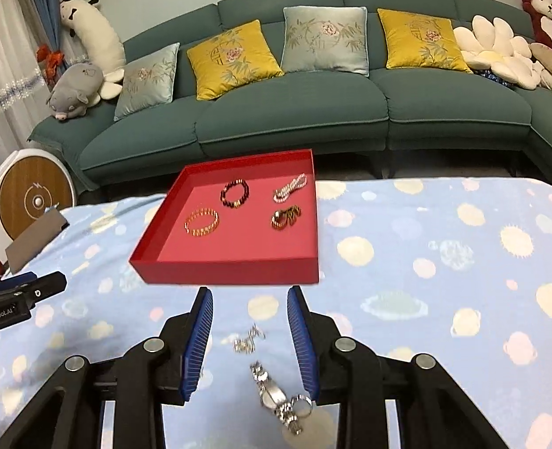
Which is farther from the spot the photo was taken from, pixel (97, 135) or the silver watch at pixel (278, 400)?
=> pixel (97, 135)
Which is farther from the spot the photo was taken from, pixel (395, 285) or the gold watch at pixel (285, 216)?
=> gold watch at pixel (285, 216)
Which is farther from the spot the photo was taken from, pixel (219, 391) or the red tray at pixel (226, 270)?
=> red tray at pixel (226, 270)
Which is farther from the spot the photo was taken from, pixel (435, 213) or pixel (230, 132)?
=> pixel (230, 132)
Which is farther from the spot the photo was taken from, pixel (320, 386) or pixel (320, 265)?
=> pixel (320, 265)
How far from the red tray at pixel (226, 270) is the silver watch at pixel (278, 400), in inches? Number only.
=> 6.1
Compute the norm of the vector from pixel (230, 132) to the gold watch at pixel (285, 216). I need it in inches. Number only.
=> 25.5
